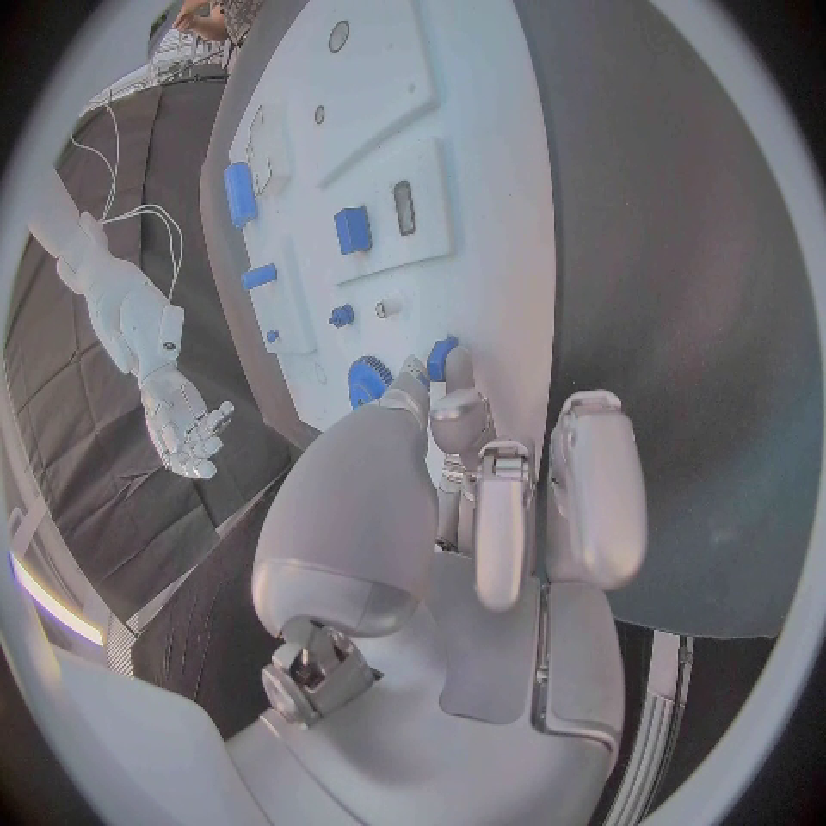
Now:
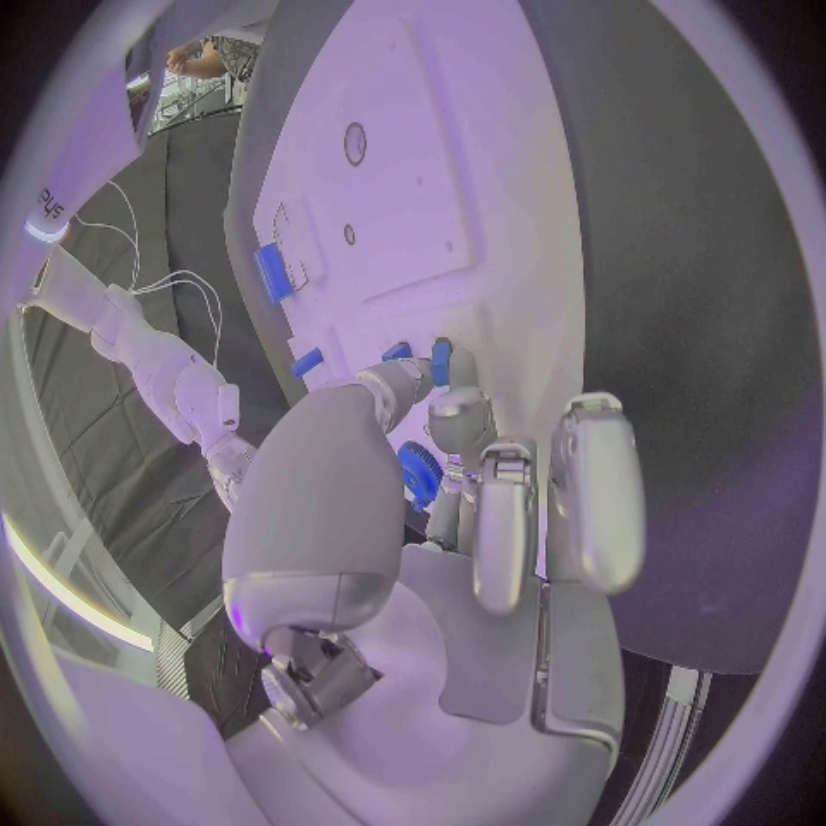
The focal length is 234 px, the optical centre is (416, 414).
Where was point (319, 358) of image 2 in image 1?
[272, 275]
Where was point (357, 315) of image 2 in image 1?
[316, 209]
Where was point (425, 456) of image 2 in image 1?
[378, 371]
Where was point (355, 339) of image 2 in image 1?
[311, 241]
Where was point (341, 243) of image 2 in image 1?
[310, 129]
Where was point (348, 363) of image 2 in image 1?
[302, 280]
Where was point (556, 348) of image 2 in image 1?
[525, 173]
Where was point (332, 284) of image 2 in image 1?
[296, 184]
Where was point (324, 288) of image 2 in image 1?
[287, 193]
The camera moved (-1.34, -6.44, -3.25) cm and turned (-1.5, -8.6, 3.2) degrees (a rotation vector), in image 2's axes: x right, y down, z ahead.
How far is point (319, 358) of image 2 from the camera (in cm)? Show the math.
In image 1: (272, 275)
Lens distortion: too large to triangulate
Depth by eye ≈ 25.8 cm
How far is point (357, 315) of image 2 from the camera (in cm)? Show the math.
In image 1: (316, 209)
Lens distortion: too large to triangulate
Depth by eye ≈ 19.4 cm
